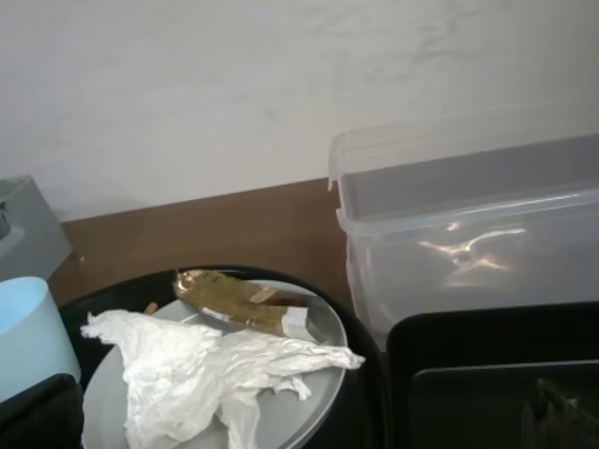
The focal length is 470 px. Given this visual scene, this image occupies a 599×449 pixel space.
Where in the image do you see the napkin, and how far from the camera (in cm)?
[206,375], 32.9 cm

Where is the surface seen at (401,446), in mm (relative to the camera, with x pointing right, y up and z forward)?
(56, -122, 251)

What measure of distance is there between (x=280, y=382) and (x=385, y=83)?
394 millimetres

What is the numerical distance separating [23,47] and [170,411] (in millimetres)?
491

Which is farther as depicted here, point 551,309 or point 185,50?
point 185,50

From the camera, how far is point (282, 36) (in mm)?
544

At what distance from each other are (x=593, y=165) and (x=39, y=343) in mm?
501

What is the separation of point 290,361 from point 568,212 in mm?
193

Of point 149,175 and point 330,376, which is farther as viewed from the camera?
point 149,175

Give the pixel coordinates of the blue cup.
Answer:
(6, 338)

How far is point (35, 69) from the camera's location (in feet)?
1.889

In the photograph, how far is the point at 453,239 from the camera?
0.285m

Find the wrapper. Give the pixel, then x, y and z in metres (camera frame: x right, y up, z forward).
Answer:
[235,296], at (-0.050, -0.056, 0.362)

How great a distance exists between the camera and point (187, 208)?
63.2 cm

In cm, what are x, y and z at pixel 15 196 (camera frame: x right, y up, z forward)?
(-31.4, 3.1, 51.0)

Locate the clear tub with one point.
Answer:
(548,218)

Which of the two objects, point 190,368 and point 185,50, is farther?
point 185,50

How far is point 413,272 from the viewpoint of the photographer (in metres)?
0.303

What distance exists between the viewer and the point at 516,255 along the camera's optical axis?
0.968ft

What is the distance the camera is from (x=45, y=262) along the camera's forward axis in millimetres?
535

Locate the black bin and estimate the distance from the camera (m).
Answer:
[369,429], 0.274 m

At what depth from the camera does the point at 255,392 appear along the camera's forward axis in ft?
0.998
